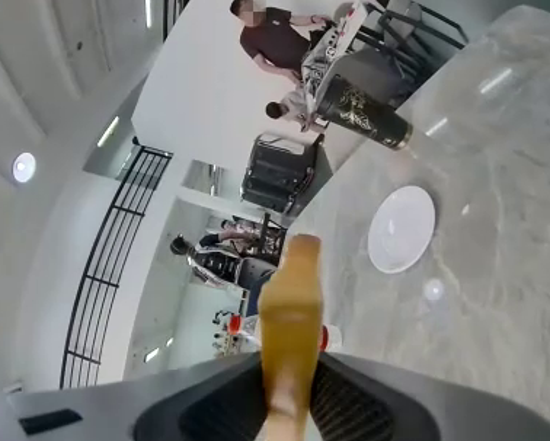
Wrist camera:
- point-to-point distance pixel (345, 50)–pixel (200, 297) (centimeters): 637.8
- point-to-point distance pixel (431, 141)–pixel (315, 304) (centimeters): 39.4
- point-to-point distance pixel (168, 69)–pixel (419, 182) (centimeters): 388.5
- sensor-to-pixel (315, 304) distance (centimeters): 7.8
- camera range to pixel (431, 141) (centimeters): 32.4
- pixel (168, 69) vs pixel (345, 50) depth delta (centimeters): 172.4
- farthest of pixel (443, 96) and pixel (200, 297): pixel (200, 297)
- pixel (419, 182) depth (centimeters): 32.8
